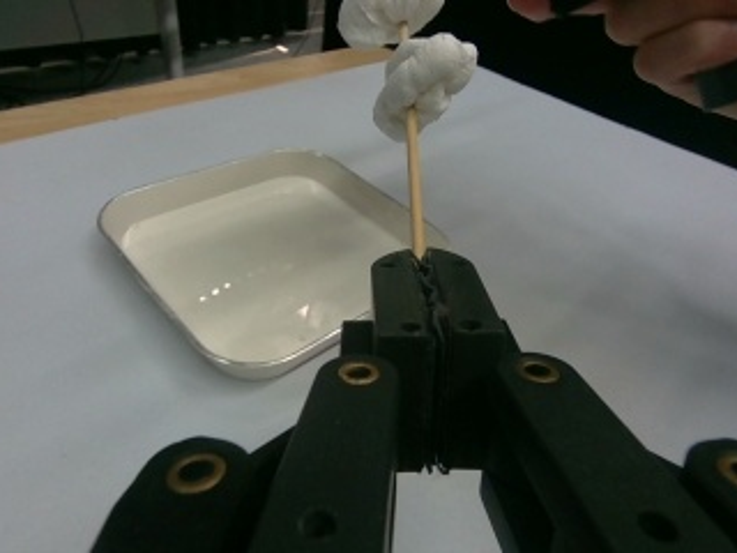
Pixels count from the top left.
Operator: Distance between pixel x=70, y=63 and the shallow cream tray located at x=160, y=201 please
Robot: 198.3 cm
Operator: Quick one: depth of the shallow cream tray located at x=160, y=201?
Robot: 29.1 cm
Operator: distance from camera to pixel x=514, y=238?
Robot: 32.8 cm
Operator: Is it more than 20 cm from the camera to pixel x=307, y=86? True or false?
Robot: True
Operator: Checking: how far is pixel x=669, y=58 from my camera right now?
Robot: 18.0 cm
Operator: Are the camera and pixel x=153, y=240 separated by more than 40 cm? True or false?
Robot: False
